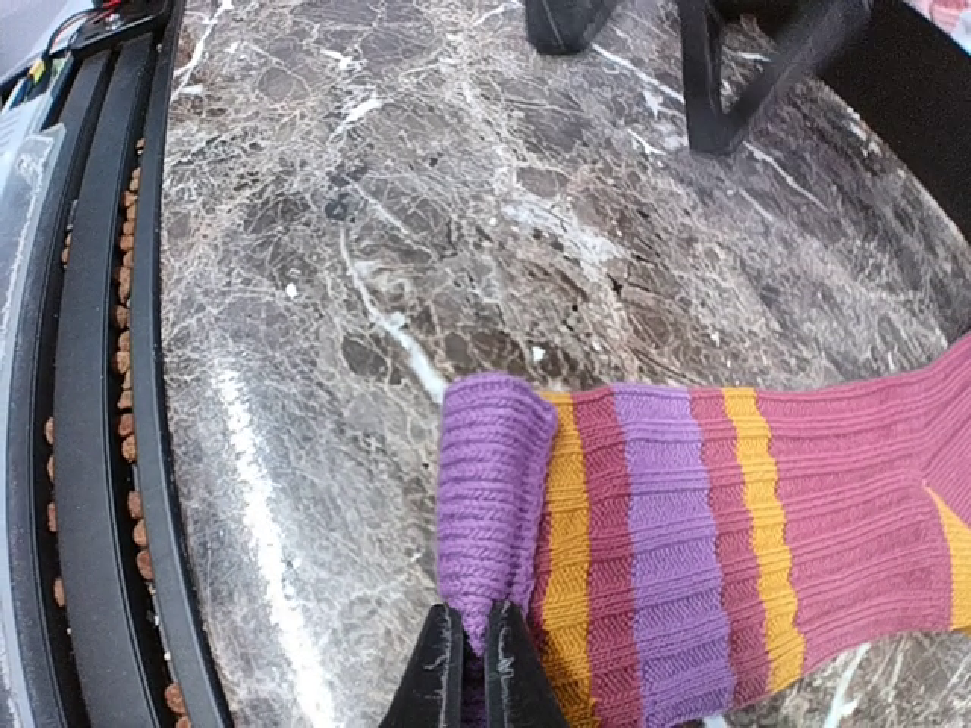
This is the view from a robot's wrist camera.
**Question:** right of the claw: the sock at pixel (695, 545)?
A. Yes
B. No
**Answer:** A. Yes

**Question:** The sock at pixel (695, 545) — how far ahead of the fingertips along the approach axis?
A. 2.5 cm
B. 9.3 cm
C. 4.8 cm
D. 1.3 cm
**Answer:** D. 1.3 cm

